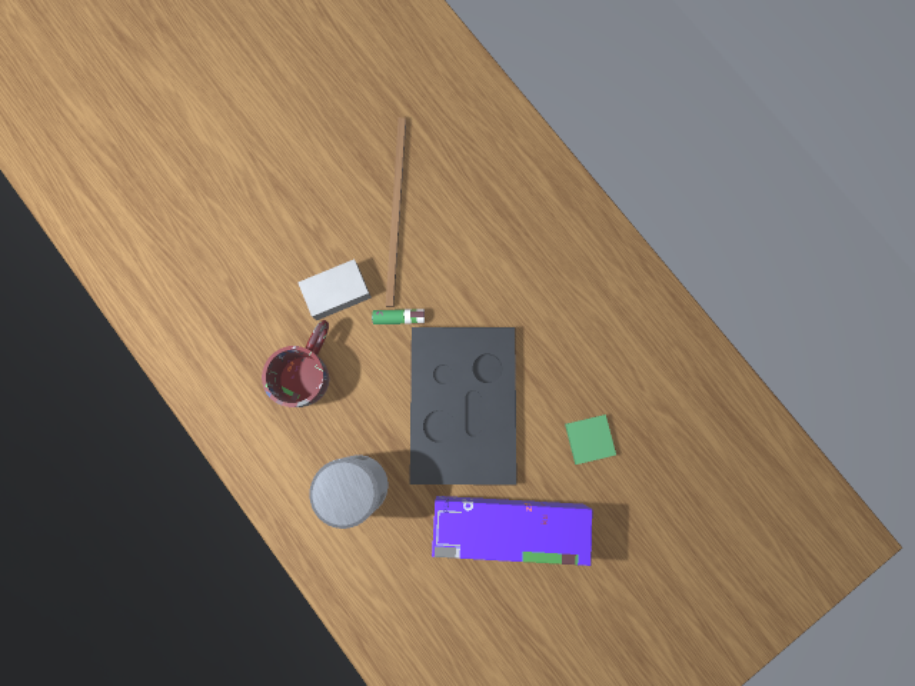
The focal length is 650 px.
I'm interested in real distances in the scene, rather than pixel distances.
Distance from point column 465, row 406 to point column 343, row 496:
19.0 cm
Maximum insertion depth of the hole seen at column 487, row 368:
0.9 cm
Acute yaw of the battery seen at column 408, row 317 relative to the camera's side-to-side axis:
1 deg
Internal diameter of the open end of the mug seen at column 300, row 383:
6.3 cm
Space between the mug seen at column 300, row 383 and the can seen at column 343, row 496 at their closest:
7.6 cm
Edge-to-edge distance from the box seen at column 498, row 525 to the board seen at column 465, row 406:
1.5 cm
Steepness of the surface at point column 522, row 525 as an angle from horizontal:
0 deg
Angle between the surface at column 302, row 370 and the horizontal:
0 deg
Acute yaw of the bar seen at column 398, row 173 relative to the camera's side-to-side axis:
87 deg
